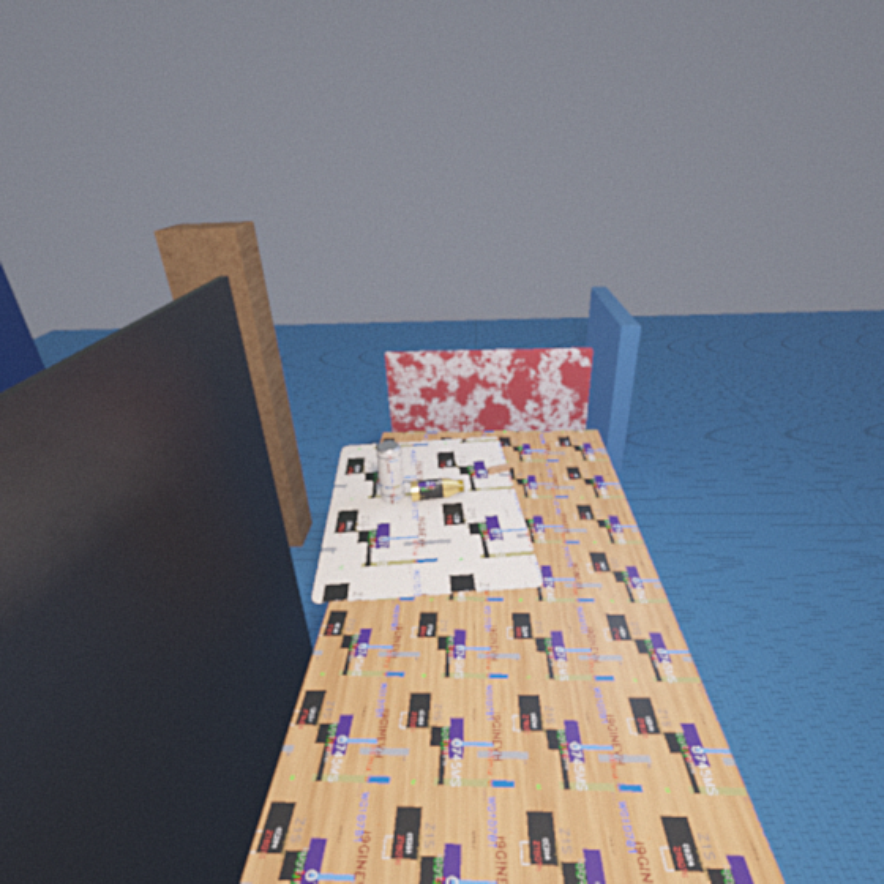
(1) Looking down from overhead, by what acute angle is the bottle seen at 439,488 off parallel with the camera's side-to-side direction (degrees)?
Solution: 8
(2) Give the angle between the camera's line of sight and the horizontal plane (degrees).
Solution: 29
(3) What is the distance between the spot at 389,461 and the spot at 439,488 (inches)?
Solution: 5.0
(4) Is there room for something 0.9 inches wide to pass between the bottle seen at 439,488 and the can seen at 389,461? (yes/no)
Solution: no
